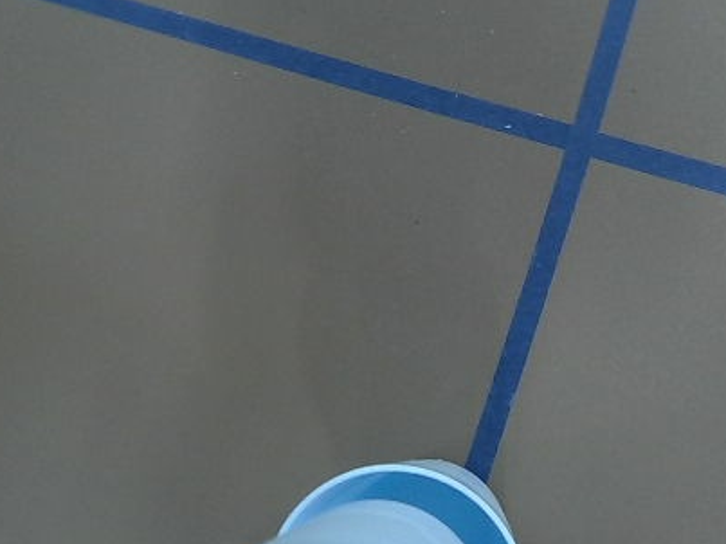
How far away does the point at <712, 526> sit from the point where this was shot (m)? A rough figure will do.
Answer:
0.29 meters or so.
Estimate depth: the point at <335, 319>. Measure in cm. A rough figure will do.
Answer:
It's 33 centimeters away.
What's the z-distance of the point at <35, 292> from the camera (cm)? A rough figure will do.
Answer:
Somewhere near 36 centimeters.
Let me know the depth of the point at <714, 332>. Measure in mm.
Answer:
I'd say 298 millimeters.
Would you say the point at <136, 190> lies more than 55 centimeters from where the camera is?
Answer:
nope
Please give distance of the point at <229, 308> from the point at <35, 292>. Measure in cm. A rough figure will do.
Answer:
Somewhere around 8 centimeters.
